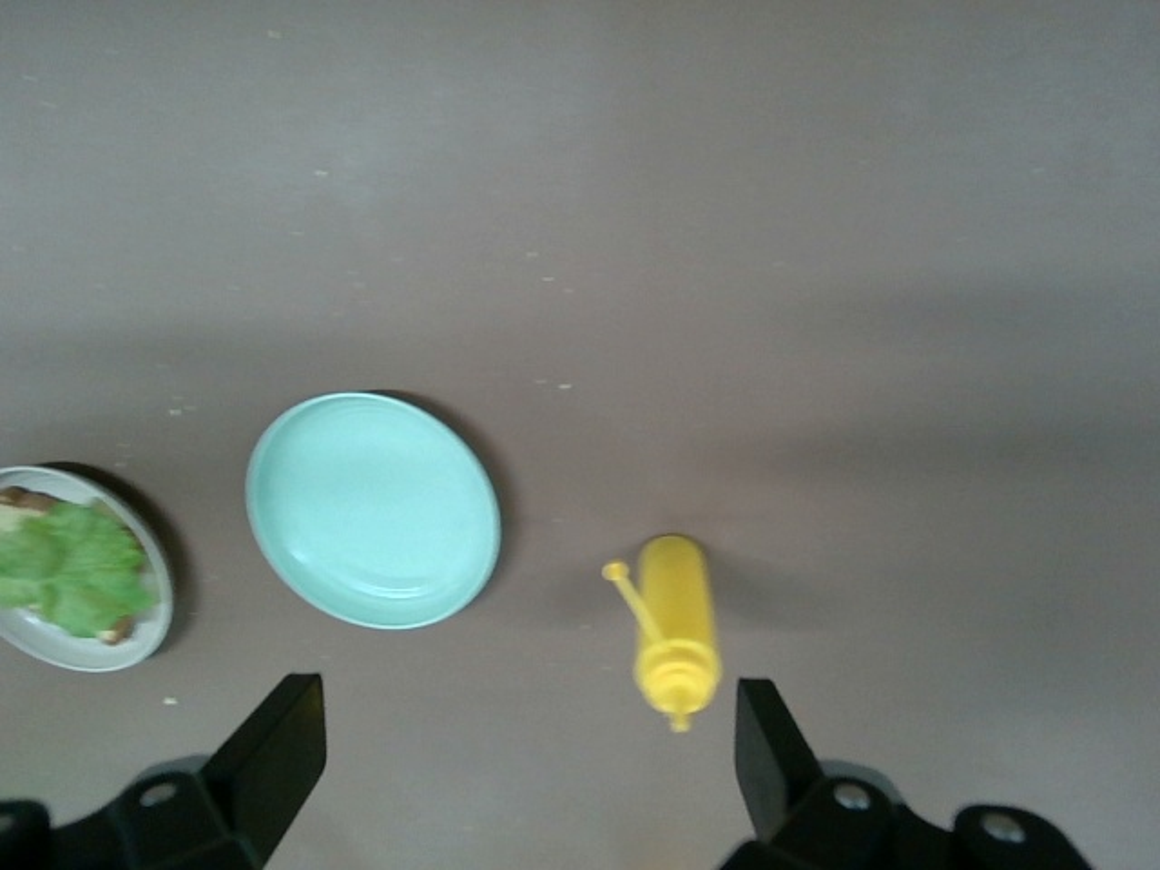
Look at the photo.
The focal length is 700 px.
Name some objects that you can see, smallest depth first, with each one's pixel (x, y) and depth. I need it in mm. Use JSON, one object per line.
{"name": "yellow squeeze bottle", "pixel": [678, 666], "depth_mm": 397}
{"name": "light blue plate", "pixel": [370, 508], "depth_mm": 558}
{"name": "bread slice", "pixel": [17, 504], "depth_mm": 584}
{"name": "green lettuce leaf", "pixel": [78, 566], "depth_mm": 597}
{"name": "white plate", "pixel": [26, 631], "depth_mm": 632}

